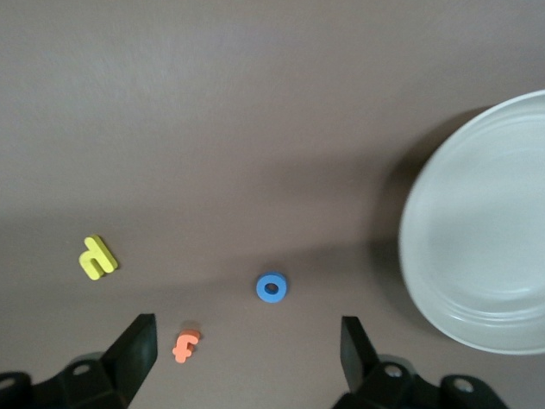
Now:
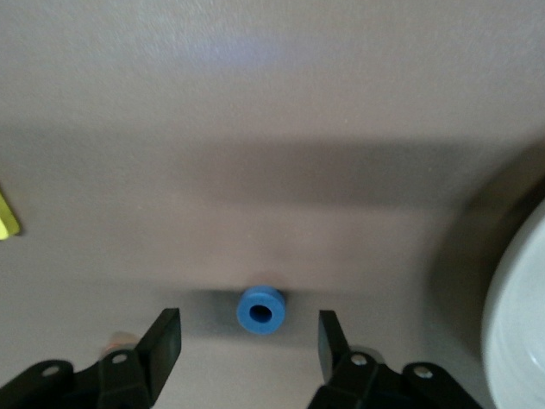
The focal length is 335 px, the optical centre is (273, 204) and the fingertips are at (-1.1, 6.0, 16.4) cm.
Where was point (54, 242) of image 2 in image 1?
[139, 268]
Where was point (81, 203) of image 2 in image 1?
[152, 241]
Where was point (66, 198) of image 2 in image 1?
[143, 240]
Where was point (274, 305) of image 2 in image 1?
[278, 281]
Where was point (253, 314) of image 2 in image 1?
[266, 289]
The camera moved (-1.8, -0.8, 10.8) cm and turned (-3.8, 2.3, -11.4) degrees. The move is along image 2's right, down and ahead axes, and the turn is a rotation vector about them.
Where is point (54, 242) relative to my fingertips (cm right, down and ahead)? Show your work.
In image 1: (139, 268)
Lens distortion: small
With the camera's turn undone = (139, 268) rotated by (3.8, -2.3, 11.4) degrees = (116, 217)
Parallax in x = 116 - 54 = 62 px
Pixels from centre = 116 - 273 = -157 px
Depth = (focal length * move right - pixels from centre * move ahead) / parallax = (335 * (-1.8) - (-157) * 10.8) / 62 = (-603 - (-1695.6)) / 62 = 1092.6 / 62 = 17.6 cm
Right of the camera = (x - centre x) * depth / focal length = (54 - 273) * 17.6 / 335 = -11.5 cm
Down from the camera = (y - centre y) * depth / focal length = (242 - 204) * 17.6 / 335 = 2.0 cm
From the fingertips = (right, down, depth) - fingertips = (-11.5, 2.0, 17.6) - (-1.1, 6.0, 16.4) = (-10.4, -4.0, 1.2) cm
Is that point where the fingertips would close? no
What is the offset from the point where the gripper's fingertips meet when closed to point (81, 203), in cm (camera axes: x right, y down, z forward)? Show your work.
In image 1: (152, 241)
Lens distortion: small
With the camera's turn undone = (152, 241) rotated by (3.8, -2.3, 11.4) degrees = (134, 193)
Parallax in x = 134 - 81 = 53 px
Pixels from centre = 134 - 273 = -139 px
Depth = (focal length * move right - pixels from centre * move ahead) / parallax = (335 * (-1.8) - (-139) * 10.8) / 53 = (-603 - (-1501.2)) / 53 = 898.2 / 53 = 16.9 cm
Right of the camera = (x - centre x) * depth / focal length = (81 - 273) * 16.9 / 335 = -9.7 cm
Down from the camera = (y - centre y) * depth / focal length = (203 - 204) * 16.9 / 335 = -0.1 cm
From the fingertips = (right, down, depth) - fingertips = (-9.7, -0.1, 16.9) - (-1.1, 6.0, 16.4) = (-8.6, -6.1, 0.5) cm
Is that point where the fingertips would close? no
